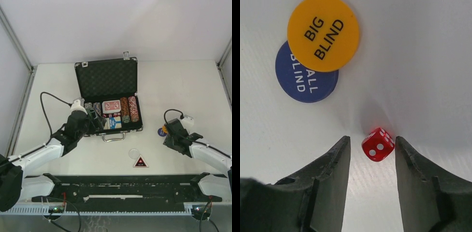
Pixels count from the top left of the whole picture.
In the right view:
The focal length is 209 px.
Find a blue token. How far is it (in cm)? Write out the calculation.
Pixel: (304, 81)
Endpoints: (275, 61), (330, 93)
Span in the image = √((330 - 275)² + (93 - 61)²) = 64 px
Physical span ≈ 4.8 cm
Depth = focal length × physical span / span in the image = 209 × 4.8 / 64 = 15.7 cm
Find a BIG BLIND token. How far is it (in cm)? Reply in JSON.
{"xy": [323, 34], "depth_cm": 13.6}
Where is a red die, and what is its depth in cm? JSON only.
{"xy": [378, 144], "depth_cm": 13.9}
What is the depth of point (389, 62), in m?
0.141
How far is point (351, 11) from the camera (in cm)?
13.2
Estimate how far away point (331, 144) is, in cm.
16.6
